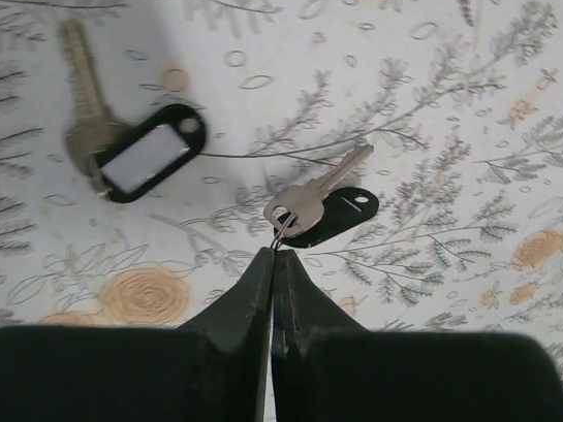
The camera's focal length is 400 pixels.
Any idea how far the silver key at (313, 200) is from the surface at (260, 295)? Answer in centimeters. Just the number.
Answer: 7.3
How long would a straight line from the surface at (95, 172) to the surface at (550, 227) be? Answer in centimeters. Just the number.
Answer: 24.1
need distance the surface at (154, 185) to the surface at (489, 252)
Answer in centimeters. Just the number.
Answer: 18.7
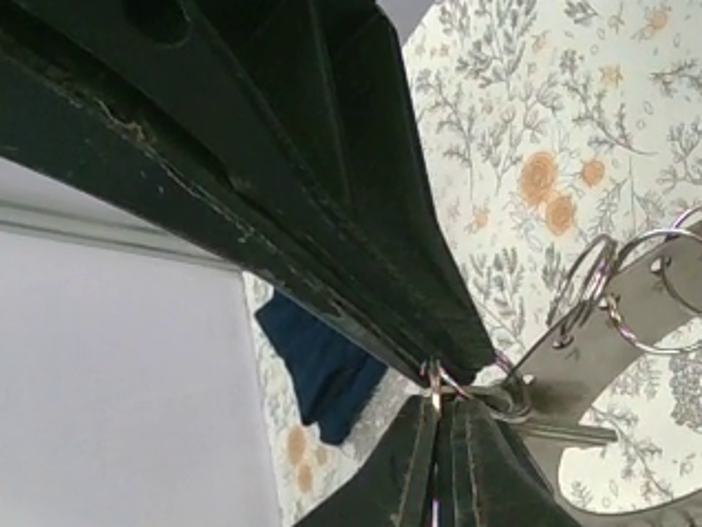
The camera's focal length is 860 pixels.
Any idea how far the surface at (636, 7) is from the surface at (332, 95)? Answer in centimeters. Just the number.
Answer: 47.7
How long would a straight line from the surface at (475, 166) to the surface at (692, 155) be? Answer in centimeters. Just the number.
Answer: 21.6
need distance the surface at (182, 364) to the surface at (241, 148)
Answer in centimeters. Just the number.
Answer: 86.4
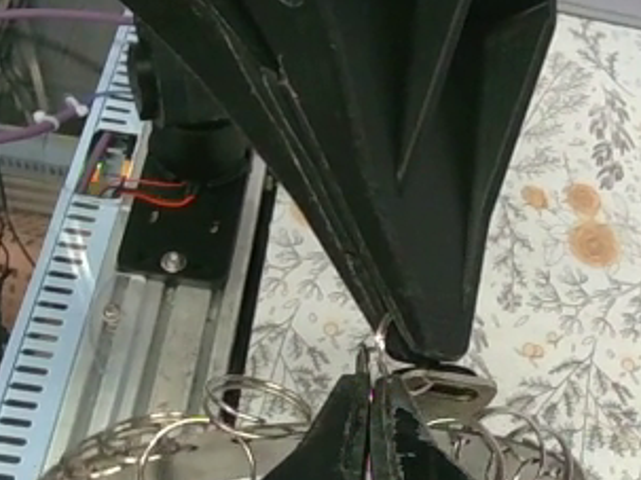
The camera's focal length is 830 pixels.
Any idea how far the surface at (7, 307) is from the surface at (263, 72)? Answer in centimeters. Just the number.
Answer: 41.0
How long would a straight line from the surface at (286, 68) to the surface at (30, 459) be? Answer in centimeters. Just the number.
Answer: 38.1
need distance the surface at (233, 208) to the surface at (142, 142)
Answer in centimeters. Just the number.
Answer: 8.7
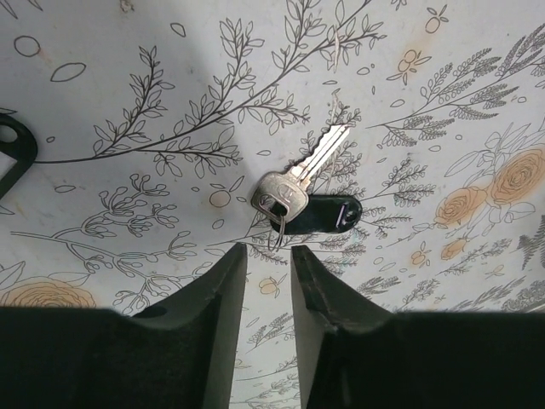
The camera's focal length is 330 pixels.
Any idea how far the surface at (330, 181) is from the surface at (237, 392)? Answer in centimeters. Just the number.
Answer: 18.6
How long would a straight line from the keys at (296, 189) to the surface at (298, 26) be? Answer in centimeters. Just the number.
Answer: 6.5
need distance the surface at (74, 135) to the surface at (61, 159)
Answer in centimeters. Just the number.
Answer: 1.1
